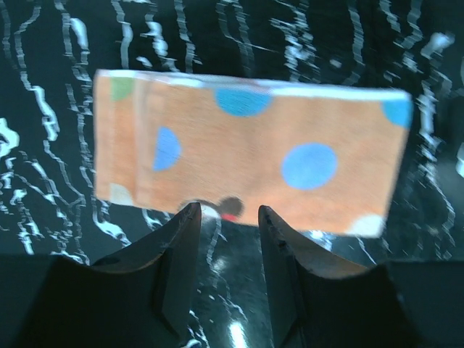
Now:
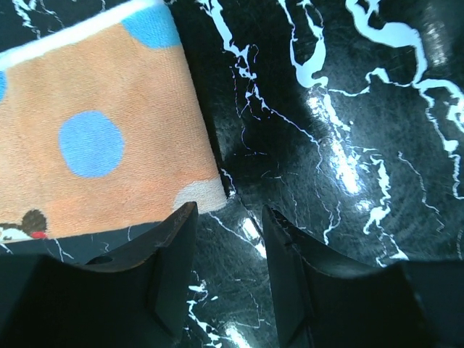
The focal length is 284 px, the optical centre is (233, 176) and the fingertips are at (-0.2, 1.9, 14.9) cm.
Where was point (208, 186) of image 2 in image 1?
[379, 220]
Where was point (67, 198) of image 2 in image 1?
[267, 196]
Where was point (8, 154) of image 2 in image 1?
[237, 150]
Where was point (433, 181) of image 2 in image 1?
out of view
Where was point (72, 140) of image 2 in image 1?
[298, 158]
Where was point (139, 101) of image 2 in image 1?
[363, 151]
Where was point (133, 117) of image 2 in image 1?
[352, 159]
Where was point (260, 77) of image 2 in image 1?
[439, 162]
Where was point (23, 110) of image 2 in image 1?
[273, 126]
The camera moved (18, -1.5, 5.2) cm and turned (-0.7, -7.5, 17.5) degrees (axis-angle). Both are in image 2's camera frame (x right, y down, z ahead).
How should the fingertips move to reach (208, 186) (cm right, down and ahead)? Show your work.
In image 1: (379, 220)
Lens distortion: small
Without the rotation = (379, 220) rotated by (0.7, 7.5, -17.5) degrees = (436, 164)
Shift in x = 436 - 208 = 228 px
Pixels from centre = 436 - 233 = 203 px
Depth = (focal length · move right - pixels from centre · move ahead) / shift = (284 · 18 - 203 · 5.2) / 228 = (5112 - 1055.6) / 228 = 4056.4 / 228 = 17.8 cm
Right of the camera = (x - centre x) · depth / focal length = (208 - 233) · 17.8 / 284 = -1.6 cm
Down from the camera = (y - centre y) · depth / focal length = (186 - 176) · 17.8 / 284 = 0.6 cm
Offset = (right, down, depth) - fingertips = (-1.6, 0.6, 17.8) - (-0.2, 1.9, 14.9) = (-1.4, -1.3, 2.9) cm
Between the fingers? no
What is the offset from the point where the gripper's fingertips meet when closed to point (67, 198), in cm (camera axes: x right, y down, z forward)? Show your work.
In image 1: (267, 196)
Lens distortion: small
Without the rotation = (267, 196) rotated by (0.7, 7.5, -17.5) degrees = (309, 176)
Shift in x = 309 - 67 = 242 px
Pixels from centre = 309 - 233 = 76 px
Depth = (focal length · move right - pixels from centre · move ahead) / shift = (284 · 18 - 76 · 5.2) / 242 = (5112 - 395.2) / 242 = 4716.8 / 242 = 19.5 cm
Right of the camera = (x - centre x) · depth / focal length = (67 - 233) · 19.5 / 284 = -11.4 cm
Down from the camera = (y - centre y) · depth / focal length = (198 - 176) · 19.5 / 284 = 1.5 cm
Offset = (right, down, depth) - fingertips = (-11.4, 1.5, 19.5) - (-0.2, 1.9, 14.9) = (-11.2, -0.4, 4.6) cm
Between the fingers? no
